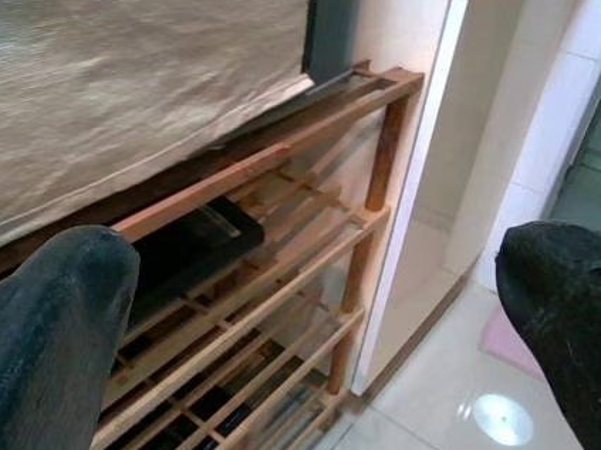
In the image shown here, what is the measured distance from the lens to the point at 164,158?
0.353 meters

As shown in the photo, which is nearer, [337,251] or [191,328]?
[191,328]

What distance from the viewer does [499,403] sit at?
99.0 cm

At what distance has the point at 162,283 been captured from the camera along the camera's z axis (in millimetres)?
525

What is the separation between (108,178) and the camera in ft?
1.060

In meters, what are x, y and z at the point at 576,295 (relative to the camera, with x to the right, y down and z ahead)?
(0.038, 0.010, 0.081)

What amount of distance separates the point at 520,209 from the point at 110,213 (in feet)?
2.987

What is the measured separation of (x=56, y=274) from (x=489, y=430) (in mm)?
998

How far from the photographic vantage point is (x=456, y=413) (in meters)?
0.967

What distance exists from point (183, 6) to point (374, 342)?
2.132ft

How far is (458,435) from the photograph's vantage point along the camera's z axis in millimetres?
941

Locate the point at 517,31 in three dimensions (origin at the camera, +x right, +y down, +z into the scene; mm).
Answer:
(283, -252, 740)

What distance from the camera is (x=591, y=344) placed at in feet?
0.263

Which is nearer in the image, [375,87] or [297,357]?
[375,87]

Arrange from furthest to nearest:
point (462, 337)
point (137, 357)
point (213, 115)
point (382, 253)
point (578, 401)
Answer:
point (462, 337) > point (382, 253) > point (137, 357) > point (213, 115) > point (578, 401)

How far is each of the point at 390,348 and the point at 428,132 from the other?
0.405 m

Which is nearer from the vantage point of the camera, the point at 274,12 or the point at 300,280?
the point at 274,12

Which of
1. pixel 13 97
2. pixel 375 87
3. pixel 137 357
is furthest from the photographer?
pixel 375 87

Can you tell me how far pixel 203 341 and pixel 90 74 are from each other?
0.337 metres

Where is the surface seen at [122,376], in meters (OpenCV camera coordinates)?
(-0.152, 0.130, 0.483)

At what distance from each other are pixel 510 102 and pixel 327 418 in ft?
1.840

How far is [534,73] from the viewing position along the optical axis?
88.6cm

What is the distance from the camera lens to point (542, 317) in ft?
0.298
